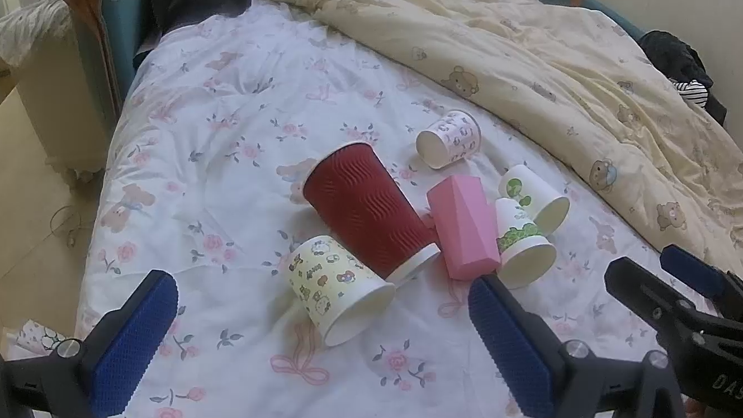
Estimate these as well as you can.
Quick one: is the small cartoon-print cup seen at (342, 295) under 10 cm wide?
yes
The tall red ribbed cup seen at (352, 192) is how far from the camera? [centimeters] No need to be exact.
That's 31 cm.
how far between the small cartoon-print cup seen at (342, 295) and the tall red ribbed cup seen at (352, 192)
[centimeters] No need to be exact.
Looks like 10 cm.
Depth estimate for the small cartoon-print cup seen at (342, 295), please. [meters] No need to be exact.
The camera is 0.23 m from the small cartoon-print cup seen at (342, 295).
